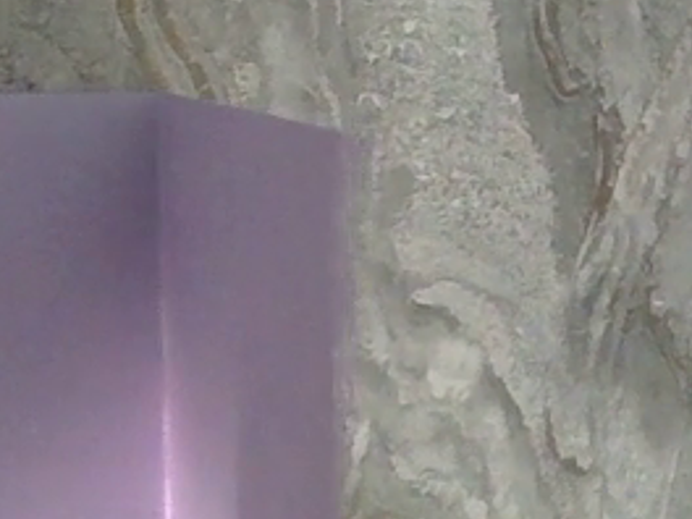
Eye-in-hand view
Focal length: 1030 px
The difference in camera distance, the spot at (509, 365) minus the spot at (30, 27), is 12.5 cm.
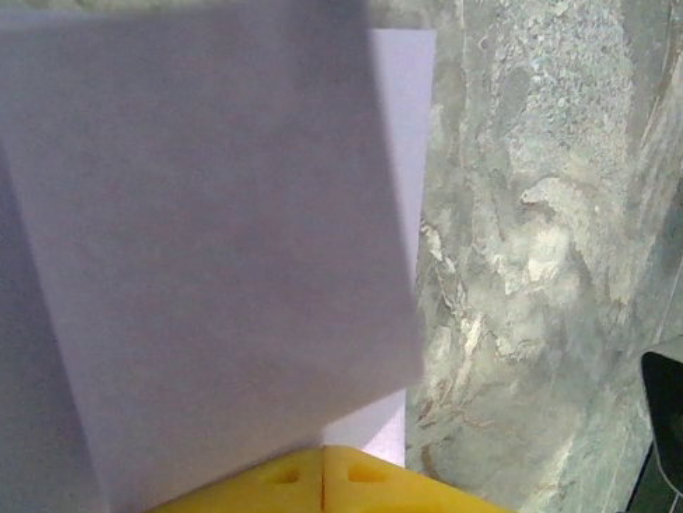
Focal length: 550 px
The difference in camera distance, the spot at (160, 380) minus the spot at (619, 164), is -10.6 cm.
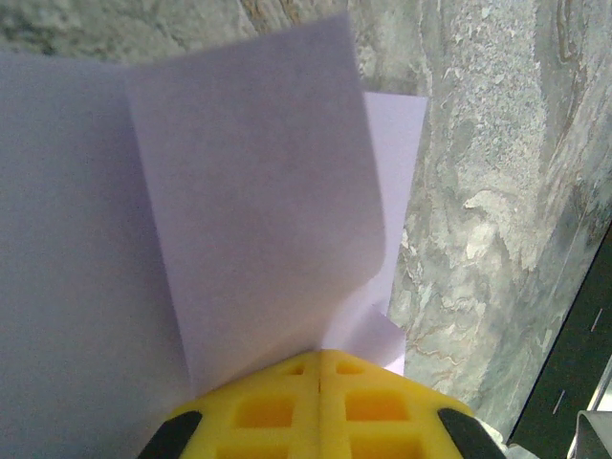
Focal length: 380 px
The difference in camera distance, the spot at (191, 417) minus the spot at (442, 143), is -4.1 cm.
